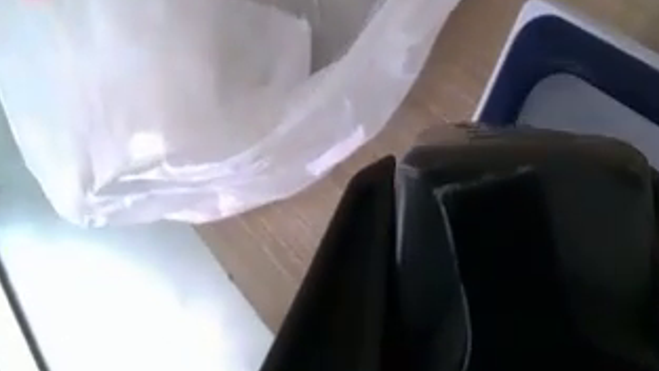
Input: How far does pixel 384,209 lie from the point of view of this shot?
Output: About 11 centimetres.
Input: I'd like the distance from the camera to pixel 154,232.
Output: Approximately 178 centimetres.
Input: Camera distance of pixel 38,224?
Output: It's roughly 225 centimetres from the lens.
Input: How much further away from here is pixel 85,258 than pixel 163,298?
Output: Depth difference is 29 centimetres.
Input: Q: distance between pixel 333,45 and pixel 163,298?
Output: Around 149 centimetres, point to point.
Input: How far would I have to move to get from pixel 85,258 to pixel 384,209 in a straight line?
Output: The distance is about 203 centimetres.
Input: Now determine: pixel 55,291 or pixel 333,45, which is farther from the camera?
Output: My answer is pixel 55,291.
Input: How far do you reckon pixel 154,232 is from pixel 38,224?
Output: Looks like 64 centimetres.
